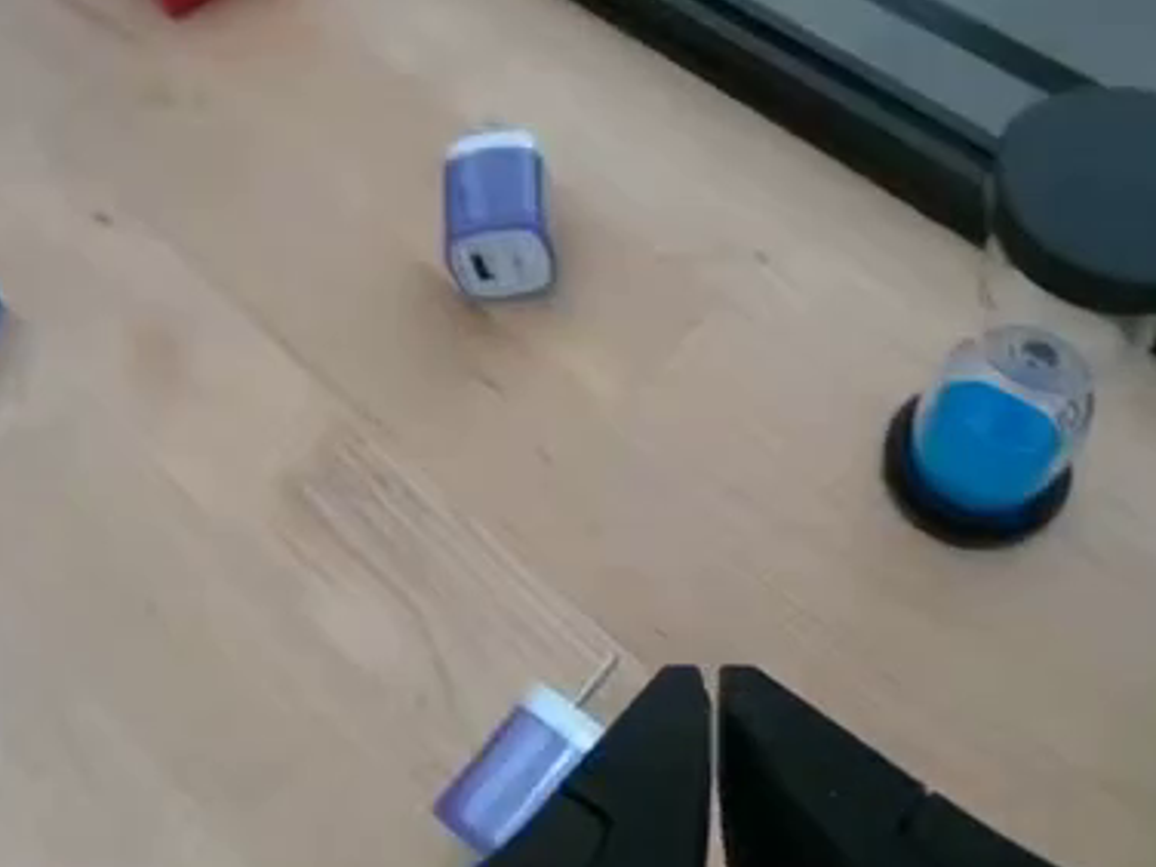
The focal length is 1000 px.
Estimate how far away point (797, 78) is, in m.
0.300
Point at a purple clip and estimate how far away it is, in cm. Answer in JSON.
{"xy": [511, 773], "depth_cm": 19.8}
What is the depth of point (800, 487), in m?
0.256
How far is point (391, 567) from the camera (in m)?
0.250
